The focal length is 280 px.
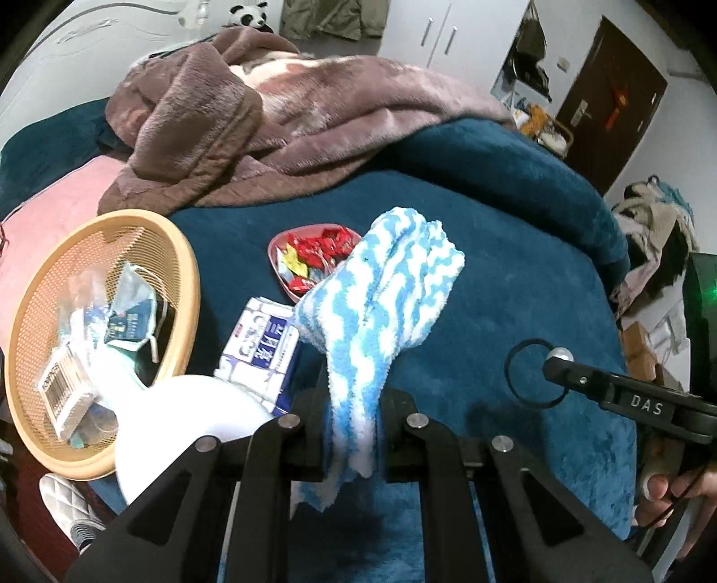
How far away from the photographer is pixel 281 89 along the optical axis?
0.416 meters

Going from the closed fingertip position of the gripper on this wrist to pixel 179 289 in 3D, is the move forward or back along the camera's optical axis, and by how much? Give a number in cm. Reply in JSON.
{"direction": "forward", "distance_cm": 5.2}

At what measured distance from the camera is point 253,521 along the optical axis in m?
0.039

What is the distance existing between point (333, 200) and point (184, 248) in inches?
12.73

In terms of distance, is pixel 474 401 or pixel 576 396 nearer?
pixel 474 401

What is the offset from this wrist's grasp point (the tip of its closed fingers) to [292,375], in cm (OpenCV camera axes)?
(-6.4, 4.0, 12.8)

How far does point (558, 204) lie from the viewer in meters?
0.551

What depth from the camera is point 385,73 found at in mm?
448

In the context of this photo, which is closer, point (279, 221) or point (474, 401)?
point (474, 401)

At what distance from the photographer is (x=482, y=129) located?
0.561 meters

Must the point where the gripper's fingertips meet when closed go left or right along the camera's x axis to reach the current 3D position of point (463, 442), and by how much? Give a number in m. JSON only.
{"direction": "right", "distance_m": 0.031}

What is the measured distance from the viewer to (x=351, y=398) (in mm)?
98

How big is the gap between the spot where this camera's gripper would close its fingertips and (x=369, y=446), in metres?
0.044

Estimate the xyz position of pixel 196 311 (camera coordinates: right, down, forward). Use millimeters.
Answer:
(-120, 9, 181)

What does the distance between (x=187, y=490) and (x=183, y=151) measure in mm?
467

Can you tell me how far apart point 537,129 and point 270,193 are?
5.569ft

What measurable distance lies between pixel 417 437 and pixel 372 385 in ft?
0.116

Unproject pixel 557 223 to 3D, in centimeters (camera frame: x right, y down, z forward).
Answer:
(54.2, -20.4, 58.3)

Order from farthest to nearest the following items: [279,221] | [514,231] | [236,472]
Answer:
[514,231]
[279,221]
[236,472]

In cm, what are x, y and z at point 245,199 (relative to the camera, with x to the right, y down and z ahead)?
(-19.0, -16.8, 41.8)

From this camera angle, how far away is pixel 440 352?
1.057 feet

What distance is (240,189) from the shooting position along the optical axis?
0.417m

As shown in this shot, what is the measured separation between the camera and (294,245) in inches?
13.62

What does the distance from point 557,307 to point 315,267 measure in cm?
45.9

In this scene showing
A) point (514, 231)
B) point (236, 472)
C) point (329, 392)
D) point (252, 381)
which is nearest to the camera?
point (236, 472)

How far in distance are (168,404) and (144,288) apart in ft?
0.441
